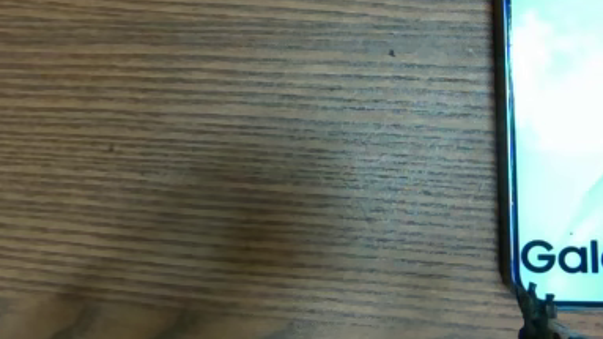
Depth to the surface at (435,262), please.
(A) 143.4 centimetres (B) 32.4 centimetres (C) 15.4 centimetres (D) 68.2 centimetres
C
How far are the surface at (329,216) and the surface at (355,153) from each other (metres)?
0.020 metres
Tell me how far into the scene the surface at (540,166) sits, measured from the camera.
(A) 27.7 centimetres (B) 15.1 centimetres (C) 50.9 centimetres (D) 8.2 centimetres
B
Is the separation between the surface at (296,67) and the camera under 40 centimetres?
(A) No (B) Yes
B
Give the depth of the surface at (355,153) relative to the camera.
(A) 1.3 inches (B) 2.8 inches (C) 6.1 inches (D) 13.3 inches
C
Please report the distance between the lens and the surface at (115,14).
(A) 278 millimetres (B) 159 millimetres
B
